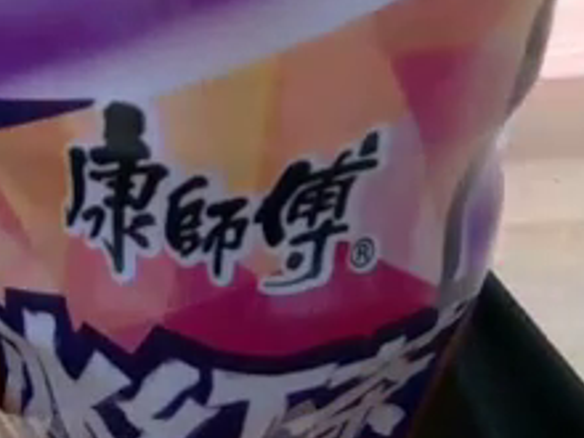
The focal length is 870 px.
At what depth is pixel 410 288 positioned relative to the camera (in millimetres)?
80

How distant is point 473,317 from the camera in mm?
104

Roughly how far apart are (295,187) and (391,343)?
0.021 metres

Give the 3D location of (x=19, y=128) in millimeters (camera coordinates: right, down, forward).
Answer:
(-21, -7, 65)

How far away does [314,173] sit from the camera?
0.225ft

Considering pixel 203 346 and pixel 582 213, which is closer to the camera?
pixel 203 346

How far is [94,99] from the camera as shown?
0.063 meters

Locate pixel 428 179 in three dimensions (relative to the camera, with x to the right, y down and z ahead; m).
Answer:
(0.011, -0.003, 0.074)

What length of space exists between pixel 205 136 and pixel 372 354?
0.094 ft

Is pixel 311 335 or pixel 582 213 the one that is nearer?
pixel 311 335

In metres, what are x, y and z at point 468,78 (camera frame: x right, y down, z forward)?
(0.013, -0.011, 0.070)

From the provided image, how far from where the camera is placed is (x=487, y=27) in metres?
0.068

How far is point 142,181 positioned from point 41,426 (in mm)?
32

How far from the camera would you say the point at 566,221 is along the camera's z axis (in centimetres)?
50.4

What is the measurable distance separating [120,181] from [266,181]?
1.1 cm

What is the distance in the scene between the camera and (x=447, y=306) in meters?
0.085

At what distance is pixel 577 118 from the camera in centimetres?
60.9

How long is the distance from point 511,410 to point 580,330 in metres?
0.350

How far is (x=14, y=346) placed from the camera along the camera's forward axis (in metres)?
0.079
